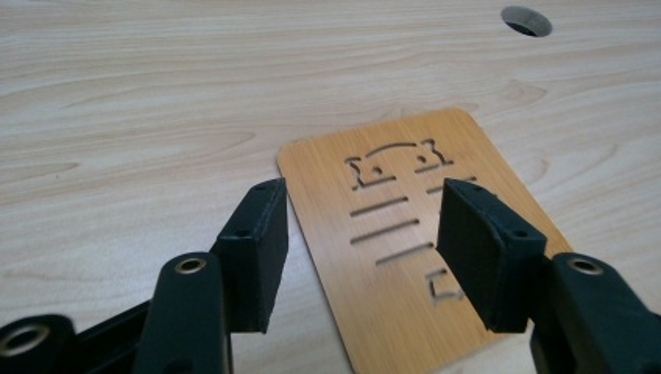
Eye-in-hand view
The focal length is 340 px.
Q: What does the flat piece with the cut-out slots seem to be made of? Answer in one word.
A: Wood
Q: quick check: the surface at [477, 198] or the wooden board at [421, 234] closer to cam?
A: The surface at [477, 198]
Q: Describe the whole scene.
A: A flat tan wooden board with rounded corners and cut-out slots lies on a pale wood-grain tabletop. Two black gripper fingers reach in from the lower left and lower right, and the right one covers part of the board. There is a round hole in the tabletop near the top right.
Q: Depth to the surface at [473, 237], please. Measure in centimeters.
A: 8.3 centimetres
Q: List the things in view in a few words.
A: Black gripper fingers, slotted wooden board, pale tabletop with a round hole
